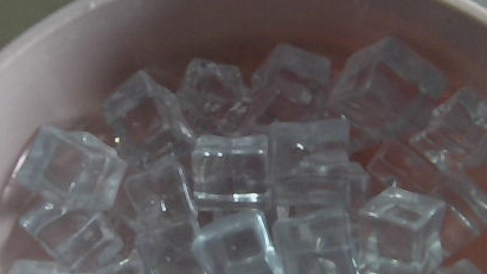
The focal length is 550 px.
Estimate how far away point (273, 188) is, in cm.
17.1
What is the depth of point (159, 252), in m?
0.172
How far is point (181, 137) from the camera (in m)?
0.175
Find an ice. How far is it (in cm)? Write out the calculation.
Location: (75, 171)
Edge pixels: (30, 146), (115, 193)
Size in pixels = √((115 − 30)² + (193 − 146)²) = 97 px
Physical size ≈ 2.9 cm
Distance from the camera = focal length × physical size ÷ size in pixels = 550 × 2.9 ÷ 97 = 16.4 cm
